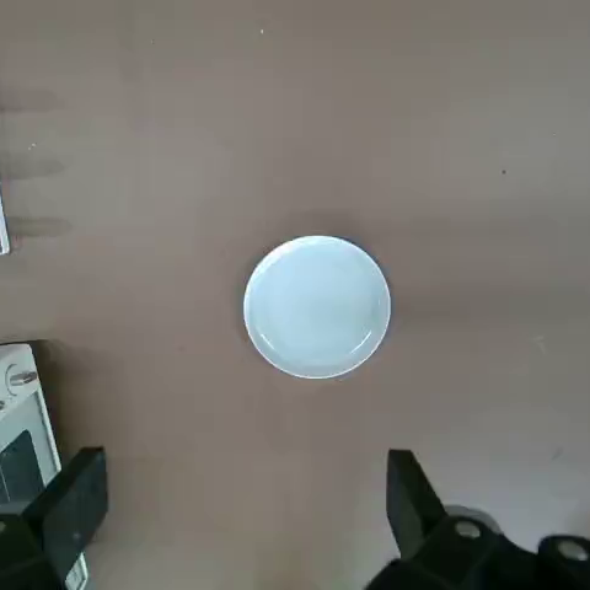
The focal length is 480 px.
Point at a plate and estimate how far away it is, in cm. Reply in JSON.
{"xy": [317, 294], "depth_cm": 61.4}
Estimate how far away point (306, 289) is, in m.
0.612
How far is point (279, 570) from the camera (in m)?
0.710
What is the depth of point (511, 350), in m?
0.631
